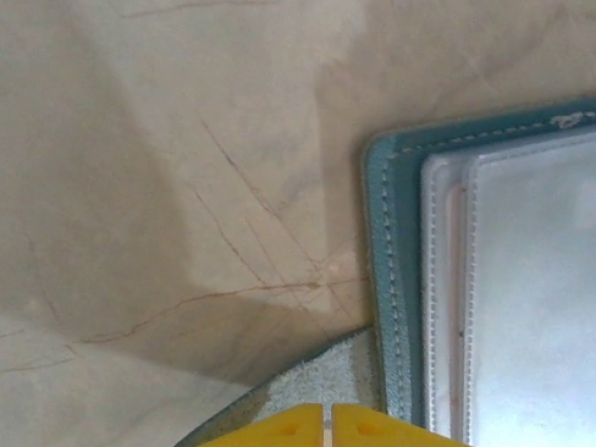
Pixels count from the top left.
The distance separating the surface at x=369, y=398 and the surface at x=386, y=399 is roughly 0.005 meters.
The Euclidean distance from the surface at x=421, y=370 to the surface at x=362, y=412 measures 0.026 meters.
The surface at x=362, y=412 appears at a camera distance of 0.082 meters.
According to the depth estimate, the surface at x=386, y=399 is 0.106 meters from the camera.
